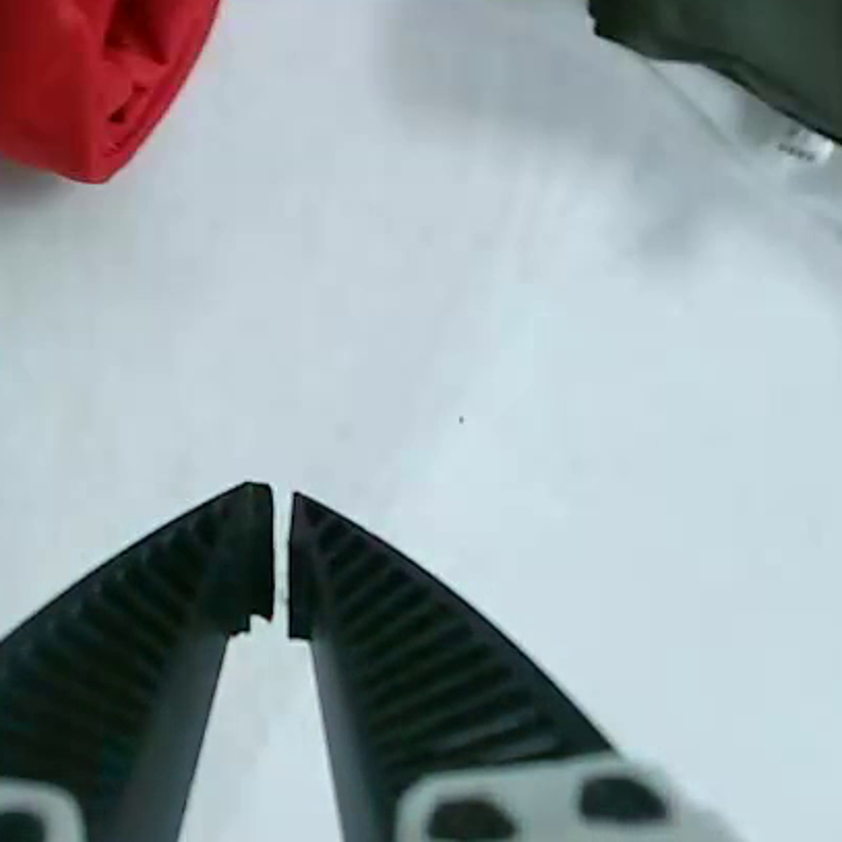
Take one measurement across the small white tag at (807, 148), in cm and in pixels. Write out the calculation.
True size: about 1.1 cm
Edge pixels: (778, 134), (826, 158)
Apparent size = sqrt((826 - 778)^2 + (158 - 134)^2) = 54 px
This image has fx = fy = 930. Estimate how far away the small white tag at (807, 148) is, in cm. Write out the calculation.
Distance = focal length * true size / apparent size = 930 * 1.1 / 54 = 18.9 cm
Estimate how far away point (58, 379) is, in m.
0.181
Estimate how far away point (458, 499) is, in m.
0.202
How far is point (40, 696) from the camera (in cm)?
9.1
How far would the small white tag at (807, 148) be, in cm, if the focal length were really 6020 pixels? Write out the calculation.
Distance = focal length * true size / apparent size = 6020 * 1.1 / 54 = 122.6 cm
